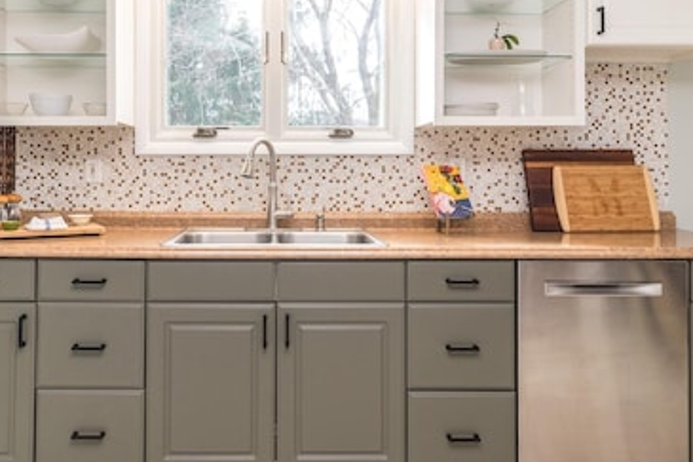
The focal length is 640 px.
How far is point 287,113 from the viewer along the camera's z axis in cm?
289

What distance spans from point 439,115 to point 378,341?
0.93m

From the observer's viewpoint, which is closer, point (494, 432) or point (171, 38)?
point (494, 432)

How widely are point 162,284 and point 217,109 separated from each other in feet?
3.34

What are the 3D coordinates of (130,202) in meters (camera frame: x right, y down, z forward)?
(-0.98, -0.13, 2.80)

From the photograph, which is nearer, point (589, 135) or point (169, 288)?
point (169, 288)

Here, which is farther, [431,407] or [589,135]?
[589,135]

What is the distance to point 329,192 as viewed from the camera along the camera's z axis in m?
2.89

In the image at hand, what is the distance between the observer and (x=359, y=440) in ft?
7.53

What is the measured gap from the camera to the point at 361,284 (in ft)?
7.39

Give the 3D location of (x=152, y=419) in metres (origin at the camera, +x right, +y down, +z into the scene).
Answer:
(-0.67, 0.64, 2.21)

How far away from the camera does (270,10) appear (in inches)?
110

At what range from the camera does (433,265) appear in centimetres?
228

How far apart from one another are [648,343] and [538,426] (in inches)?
18.8

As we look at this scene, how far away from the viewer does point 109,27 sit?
2.41 m

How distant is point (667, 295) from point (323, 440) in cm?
129

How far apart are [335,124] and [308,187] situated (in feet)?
1.06

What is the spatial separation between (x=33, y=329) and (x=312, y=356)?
0.97 meters

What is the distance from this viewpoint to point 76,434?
2189 millimetres

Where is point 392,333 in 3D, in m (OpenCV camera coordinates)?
(0.15, 0.35, 2.27)

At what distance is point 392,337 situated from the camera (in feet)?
7.46
